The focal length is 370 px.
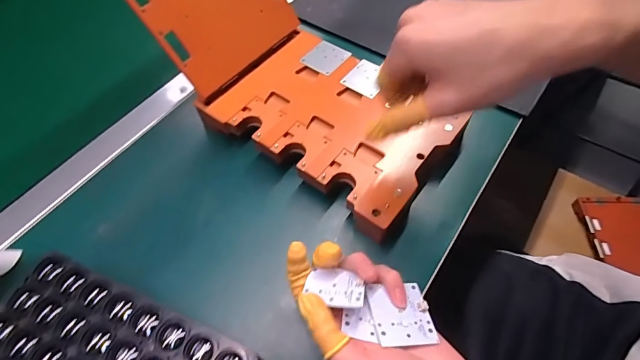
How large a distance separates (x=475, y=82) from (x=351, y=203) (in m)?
0.15

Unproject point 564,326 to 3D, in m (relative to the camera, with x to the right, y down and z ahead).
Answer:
(0.277, 0.165, 0.425)

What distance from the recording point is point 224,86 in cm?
40.5

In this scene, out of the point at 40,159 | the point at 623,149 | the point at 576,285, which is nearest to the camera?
the point at 576,285

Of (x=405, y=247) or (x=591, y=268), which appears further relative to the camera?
(x=591, y=268)

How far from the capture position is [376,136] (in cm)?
27.1

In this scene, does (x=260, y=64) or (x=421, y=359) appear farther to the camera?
(x=260, y=64)

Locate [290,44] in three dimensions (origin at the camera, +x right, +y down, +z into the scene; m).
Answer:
(-0.037, -0.166, 0.447)

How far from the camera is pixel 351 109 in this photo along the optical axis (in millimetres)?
396

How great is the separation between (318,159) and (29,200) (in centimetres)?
31.1

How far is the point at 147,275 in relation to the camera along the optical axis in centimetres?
34.9

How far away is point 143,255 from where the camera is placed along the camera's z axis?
0.36 metres

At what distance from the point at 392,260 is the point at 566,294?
247 mm

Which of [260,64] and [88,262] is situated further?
[260,64]

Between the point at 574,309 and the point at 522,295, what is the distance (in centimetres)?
5.5

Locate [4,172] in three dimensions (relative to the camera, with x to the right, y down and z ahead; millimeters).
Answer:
(-551, -14, 634)

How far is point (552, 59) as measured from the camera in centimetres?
22.3

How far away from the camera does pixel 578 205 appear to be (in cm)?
87.4

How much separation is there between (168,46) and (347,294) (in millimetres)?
291

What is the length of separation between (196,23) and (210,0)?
1.17 inches

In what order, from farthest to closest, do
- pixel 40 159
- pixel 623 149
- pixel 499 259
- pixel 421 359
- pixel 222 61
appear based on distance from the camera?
pixel 623 149
pixel 40 159
pixel 499 259
pixel 222 61
pixel 421 359

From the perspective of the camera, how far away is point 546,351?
410mm

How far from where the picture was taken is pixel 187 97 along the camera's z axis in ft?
1.43
